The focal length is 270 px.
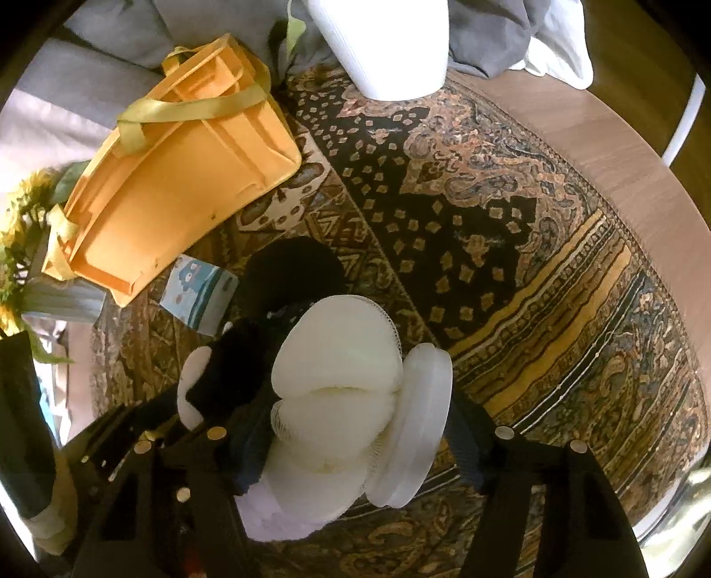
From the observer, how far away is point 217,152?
0.570 feet

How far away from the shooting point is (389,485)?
3.10 inches

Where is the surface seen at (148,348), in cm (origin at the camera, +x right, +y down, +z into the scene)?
(-22.8, 4.7, 23.0)

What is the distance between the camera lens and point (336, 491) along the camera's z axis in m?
0.084

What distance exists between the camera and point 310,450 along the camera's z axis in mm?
84

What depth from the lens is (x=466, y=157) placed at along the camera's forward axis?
188 millimetres

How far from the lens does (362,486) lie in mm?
86

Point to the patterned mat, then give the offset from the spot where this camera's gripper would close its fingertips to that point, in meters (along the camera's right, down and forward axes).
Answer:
(510,248), offset (0.098, -0.074, 0.028)

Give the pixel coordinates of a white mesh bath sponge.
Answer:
(341, 377)

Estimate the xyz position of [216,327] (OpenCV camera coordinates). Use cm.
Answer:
(-11.4, 1.7, 19.7)

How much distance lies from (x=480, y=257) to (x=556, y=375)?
89 millimetres

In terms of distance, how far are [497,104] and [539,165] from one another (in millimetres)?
97

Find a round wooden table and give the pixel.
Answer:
[622, 146]

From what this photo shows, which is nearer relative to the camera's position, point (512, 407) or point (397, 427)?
point (397, 427)

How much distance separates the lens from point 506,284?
152mm

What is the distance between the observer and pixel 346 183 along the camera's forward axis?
21.1 centimetres

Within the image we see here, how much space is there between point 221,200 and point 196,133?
0.081m

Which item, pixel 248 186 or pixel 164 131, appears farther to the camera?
pixel 248 186

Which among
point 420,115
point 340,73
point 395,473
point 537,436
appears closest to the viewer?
point 395,473
